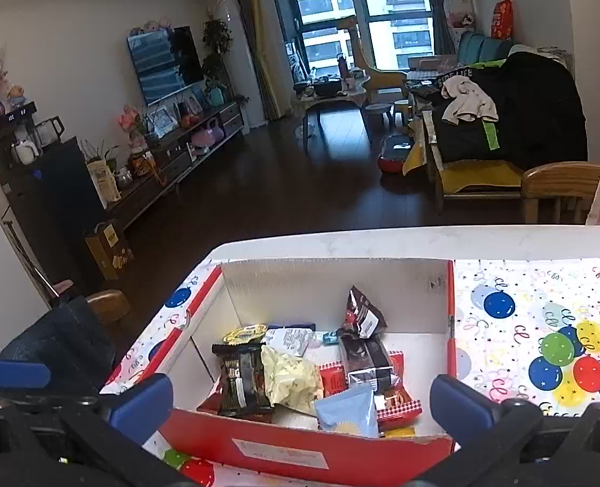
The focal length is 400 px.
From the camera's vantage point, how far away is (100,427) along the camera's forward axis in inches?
2.76

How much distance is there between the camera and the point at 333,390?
0.378 metres

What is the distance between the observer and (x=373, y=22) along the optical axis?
4.336 m

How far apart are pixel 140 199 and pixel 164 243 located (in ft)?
1.476

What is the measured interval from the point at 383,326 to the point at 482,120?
1621 millimetres

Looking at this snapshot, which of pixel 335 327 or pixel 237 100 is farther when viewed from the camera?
pixel 237 100

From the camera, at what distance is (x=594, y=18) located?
1353mm

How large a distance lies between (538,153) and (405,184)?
1003mm

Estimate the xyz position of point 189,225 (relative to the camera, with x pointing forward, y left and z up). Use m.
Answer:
(2.731, 0.775, 0.138)

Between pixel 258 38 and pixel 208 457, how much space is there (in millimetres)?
4979

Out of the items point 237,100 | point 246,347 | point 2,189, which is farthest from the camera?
point 237,100

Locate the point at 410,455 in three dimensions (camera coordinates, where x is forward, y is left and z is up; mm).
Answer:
(248, -79, -150)

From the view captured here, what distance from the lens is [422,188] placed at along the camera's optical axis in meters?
2.465

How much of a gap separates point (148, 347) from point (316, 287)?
27.3cm

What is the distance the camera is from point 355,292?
444 mm

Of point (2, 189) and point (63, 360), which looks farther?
point (2, 189)

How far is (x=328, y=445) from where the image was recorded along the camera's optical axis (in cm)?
26.5

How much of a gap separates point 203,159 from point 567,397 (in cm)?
368.4

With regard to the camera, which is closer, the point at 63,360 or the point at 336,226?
the point at 63,360

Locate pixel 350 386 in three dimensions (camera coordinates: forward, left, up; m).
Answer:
(0.352, -0.047, -0.133)

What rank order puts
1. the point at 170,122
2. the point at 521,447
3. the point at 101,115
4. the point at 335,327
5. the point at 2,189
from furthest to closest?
1. the point at 170,122
2. the point at 101,115
3. the point at 2,189
4. the point at 335,327
5. the point at 521,447

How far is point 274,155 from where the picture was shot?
144.70 inches

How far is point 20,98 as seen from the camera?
1.937 m
